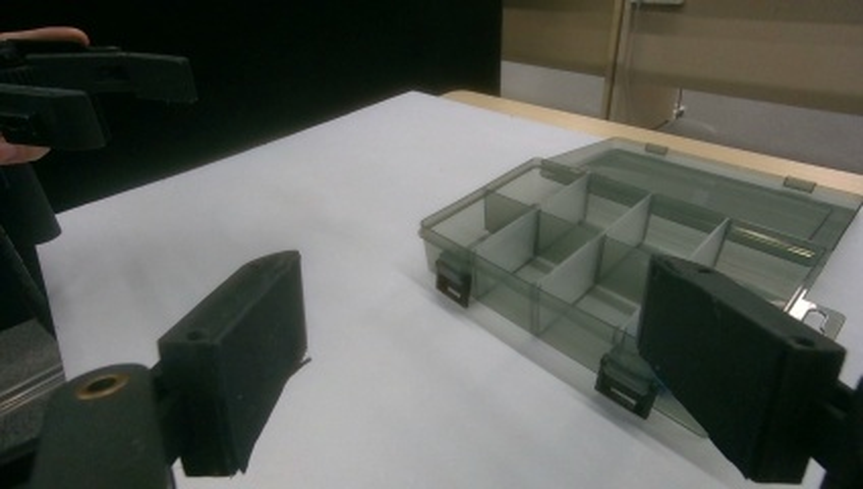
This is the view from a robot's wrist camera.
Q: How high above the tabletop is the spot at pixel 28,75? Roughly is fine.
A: Approximately 156 mm.
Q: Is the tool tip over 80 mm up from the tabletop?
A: Yep.
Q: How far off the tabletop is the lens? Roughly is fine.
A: Approximately 199 mm.
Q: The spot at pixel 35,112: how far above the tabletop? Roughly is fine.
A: Approximately 153 mm.
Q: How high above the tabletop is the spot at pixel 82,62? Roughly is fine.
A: Approximately 158 mm.
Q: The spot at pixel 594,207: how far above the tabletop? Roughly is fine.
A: Approximately 16 mm.
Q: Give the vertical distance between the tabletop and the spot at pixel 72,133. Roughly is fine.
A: Approximately 144 mm.
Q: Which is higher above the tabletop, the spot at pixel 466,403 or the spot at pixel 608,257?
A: The spot at pixel 608,257.
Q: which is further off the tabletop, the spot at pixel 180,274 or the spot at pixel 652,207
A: The spot at pixel 652,207.
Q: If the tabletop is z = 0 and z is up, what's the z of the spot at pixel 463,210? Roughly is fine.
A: Approximately 33 mm.
